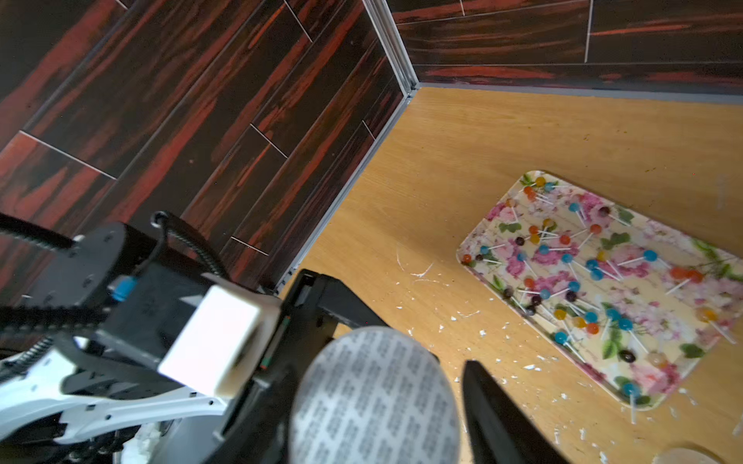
Is the flowered tray located at (x=628, y=289) left or right of the gripper, and by how much?
=> Right 13.2 inches.
Forward distance along the gripper's axis, fingertips to the flowered tray located at (x=628, y=289)?
=> Approx. 8.6 inches.
